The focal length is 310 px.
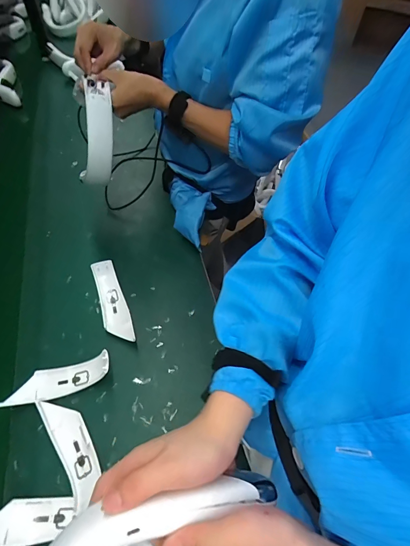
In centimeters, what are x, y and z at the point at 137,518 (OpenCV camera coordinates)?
(-4.9, 18.0, 23.0)

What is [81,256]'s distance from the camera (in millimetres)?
726

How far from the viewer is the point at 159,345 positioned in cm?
61.0

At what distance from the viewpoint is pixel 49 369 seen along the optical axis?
0.56 m

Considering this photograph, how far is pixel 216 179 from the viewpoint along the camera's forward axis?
71.9 centimetres

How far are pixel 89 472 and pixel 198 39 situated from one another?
0.72 metres

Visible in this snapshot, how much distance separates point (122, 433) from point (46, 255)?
0.43 metres

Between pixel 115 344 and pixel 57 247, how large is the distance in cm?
29.7

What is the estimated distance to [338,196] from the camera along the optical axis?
10.44 inches

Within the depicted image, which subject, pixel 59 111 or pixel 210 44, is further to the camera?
pixel 59 111

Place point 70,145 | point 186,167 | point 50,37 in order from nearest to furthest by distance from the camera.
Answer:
point 186,167 < point 70,145 < point 50,37

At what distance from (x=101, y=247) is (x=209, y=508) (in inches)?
24.19

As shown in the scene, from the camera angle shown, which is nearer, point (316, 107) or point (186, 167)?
point (316, 107)

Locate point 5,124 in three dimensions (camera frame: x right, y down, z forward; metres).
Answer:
(-0.645, -0.482, 1.015)

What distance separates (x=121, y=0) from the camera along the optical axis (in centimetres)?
103.8

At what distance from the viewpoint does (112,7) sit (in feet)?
3.61

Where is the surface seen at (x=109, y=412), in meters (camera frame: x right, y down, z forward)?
(-0.163, 0.238, 0.534)

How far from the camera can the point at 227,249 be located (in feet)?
5.30

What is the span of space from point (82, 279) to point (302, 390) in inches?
21.78

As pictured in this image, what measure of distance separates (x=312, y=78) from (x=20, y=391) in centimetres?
68.2

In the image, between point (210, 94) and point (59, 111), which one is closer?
point (210, 94)

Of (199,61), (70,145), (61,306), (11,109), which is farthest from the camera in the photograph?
(11,109)

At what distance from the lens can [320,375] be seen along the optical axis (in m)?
0.25
